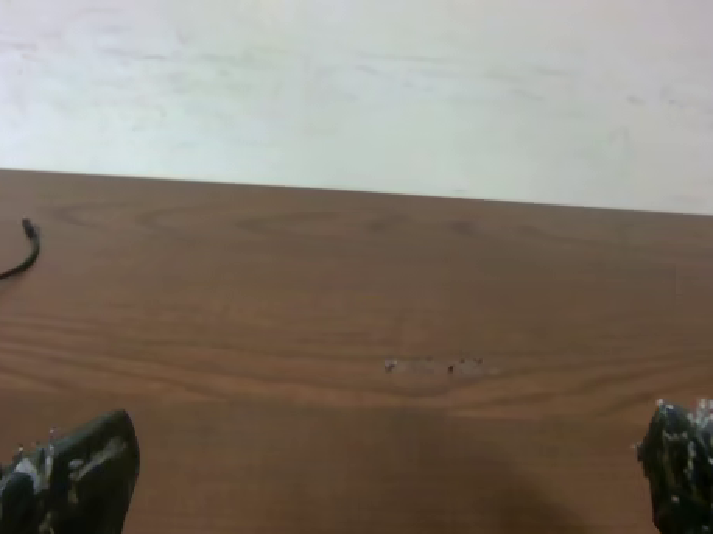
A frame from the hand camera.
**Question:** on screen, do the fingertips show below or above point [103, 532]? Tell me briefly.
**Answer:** In the photo, the fingertips are above point [103, 532].

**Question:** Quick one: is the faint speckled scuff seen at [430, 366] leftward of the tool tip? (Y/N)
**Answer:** N

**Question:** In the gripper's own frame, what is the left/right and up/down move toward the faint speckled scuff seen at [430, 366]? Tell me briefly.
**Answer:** You'd move 3.4 centimeters right and 13.6 centimeters down.

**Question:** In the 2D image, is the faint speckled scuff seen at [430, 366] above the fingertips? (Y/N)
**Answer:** Y.

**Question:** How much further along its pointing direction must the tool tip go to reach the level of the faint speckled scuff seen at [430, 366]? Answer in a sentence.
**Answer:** Depth-wise, along the approach, the faint speckled scuff seen at [430, 366] lies in front of the fingers by 23.0 centimeters.

